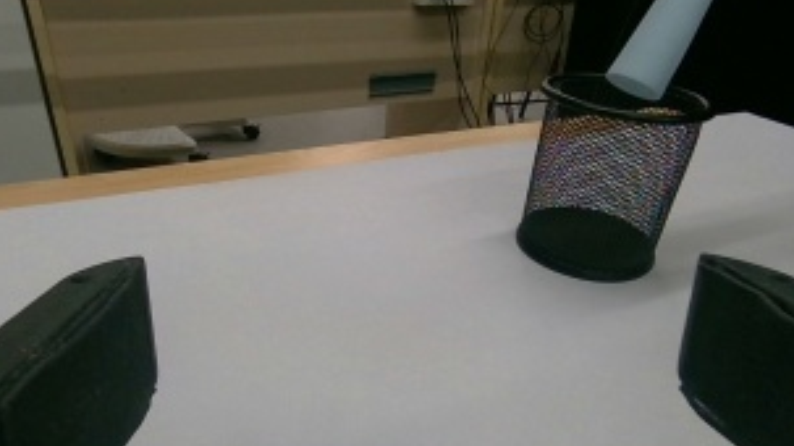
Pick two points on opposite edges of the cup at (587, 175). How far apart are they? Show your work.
True size ≈ 7.5 cm
Edges: (534, 165), (673, 191)
Apparent size = √((673 - 534)² + (191 - 165)²) = 141 px
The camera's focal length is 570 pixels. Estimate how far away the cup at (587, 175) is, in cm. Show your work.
Depth = focal length · true size / apparent size = 570 · 7.5 / 141 = 30.3 cm
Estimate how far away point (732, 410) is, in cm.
8.3
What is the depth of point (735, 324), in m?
0.08
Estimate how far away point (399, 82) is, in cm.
160.7
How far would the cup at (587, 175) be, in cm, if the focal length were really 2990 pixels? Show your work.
Depth = focal length · true size / apparent size = 2990 · 7.5 / 141 = 159.0 cm
